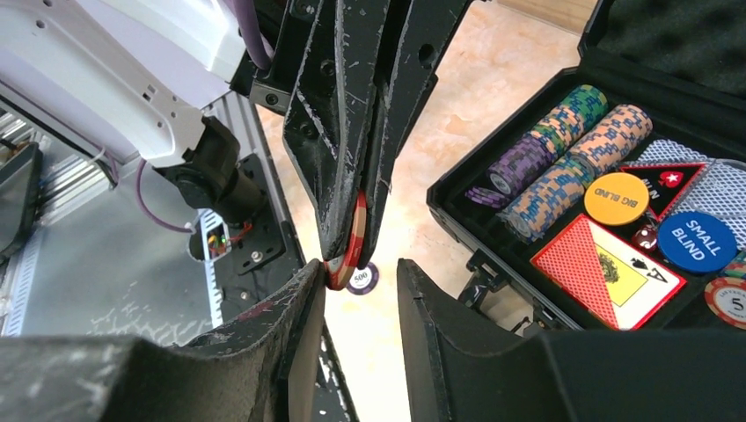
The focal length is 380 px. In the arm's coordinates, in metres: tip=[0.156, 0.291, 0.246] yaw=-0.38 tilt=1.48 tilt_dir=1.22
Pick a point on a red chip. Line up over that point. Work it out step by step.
Red chip: pixel (340, 267)
Going straight down, the gripper lands at: (363, 265)
Offset right in the picture ~ 0.000 m
Offset up in the picture ~ -0.010 m
Picture right, in the arm's axes = (cos(yaw), sin(yaw)) = (cos(-0.38), sin(-0.38)) = (0.929, -0.371)
Picture up, in the arm's axes = (-sin(yaw), cos(yaw)) = (0.371, 0.929)
Move = offset right * picture right + offset up * picture up = 0.000 * (0.929, -0.371) + (-0.010) * (0.371, 0.929) = (-0.004, -0.009) m
Target = tip + move = (0.156, 0.291) + (-0.004, -0.009) = (0.152, 0.282) m
Length of the move = sqrt((-0.004)**2 + (-0.009)**2) = 0.010 m
Lined up to begin with (within 0.02 m)? 0.010 < 0.02, so yes
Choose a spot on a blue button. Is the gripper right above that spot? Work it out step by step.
Blue button: pixel (698, 245)
Going straight down, the gripper lands at: (363, 265)
Offset right in the picture ~ 0.197 m
Offset up in the picture ~ 0.073 m
Picture right, in the arm's axes = (cos(yaw), sin(yaw)) = (cos(-0.38), sin(-0.38)) = (0.929, -0.371)
Picture up, in the arm's axes = (-sin(yaw), cos(yaw)) = (0.371, 0.929)
Move = offset right * picture right + offset up * picture up = 0.197 * (0.929, -0.371) + 0.073 * (0.371, 0.929) = (0.210, -0.005) m
Target = tip + move = (0.156, 0.291) + (0.210, -0.005) = (0.366, 0.286) m
Length of the move = sqrt(0.210**2 + (-0.005)**2) = 0.210 m
Lined up (within 0.02 m)? 0.210 >= 0.02, so no
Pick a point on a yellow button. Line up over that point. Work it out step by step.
Yellow button: pixel (618, 197)
Going straight down, the gripper lands at: (363, 265)
Offset right in the picture ~ 0.159 m
Offset up in the picture ~ 0.126 m
Picture right, in the arm's axes = (cos(yaw), sin(yaw)) = (cos(-0.38), sin(-0.38)) = (0.929, -0.371)
Picture up, in the arm's axes = (-sin(yaw), cos(yaw)) = (0.371, 0.929)
Move = offset right * picture right + offset up * picture up = 0.159 * (0.929, -0.371) + 0.126 * (0.371, 0.929) = (0.194, 0.058) m
Target = tip + move = (0.156, 0.291) + (0.194, 0.058) = (0.350, 0.349) m
Length of the move = sqrt(0.194**2 + 0.058**2) = 0.202 m
Lined up to begin with (within 0.02 m)? 0.202 >= 0.02, so no
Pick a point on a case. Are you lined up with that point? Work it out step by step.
Case: pixel (661, 48)
Going straight down, the gripper lands at: (363, 265)
Offset right in the picture ~ 0.230 m
Offset up in the picture ~ 0.248 m
Picture right, in the arm's axes = (cos(yaw), sin(yaw)) = (cos(-0.38), sin(-0.38)) = (0.929, -0.371)
Picture up, in the arm's axes = (-sin(yaw), cos(yaw)) = (0.371, 0.929)
Move = offset right * picture right + offset up * picture up = 0.230 * (0.929, -0.371) + 0.248 * (0.371, 0.929) = (0.306, 0.145) m
Target = tip + move = (0.156, 0.291) + (0.306, 0.145) = (0.462, 0.436) m
Length of the move = sqrt(0.306**2 + 0.145**2) = 0.339 m
Lined up (within 0.02 m)? 0.339 >= 0.02, so no
